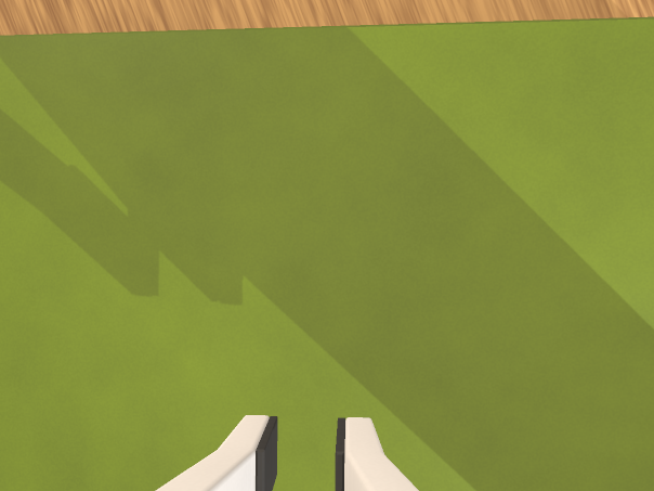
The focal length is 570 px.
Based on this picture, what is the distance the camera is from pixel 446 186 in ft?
0.555

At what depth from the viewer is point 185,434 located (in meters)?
0.181

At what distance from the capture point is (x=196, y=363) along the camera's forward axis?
0.591ft

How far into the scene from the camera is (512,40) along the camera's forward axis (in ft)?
0.542

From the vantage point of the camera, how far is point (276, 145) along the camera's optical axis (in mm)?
174

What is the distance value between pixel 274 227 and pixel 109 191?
0.177 ft

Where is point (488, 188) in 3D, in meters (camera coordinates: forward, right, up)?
(0.168, 0.048, 0.017)

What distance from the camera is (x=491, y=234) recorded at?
168 mm

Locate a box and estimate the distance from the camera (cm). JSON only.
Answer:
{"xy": [338, 258], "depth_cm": 17.4}

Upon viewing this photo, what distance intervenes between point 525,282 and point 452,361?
0.106 feet

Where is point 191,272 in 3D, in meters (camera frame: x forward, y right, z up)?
(0.179, -0.043, -0.008)

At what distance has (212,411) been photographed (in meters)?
0.180

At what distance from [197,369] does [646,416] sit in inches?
5.35

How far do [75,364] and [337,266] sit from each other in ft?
0.298

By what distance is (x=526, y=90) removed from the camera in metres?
0.165
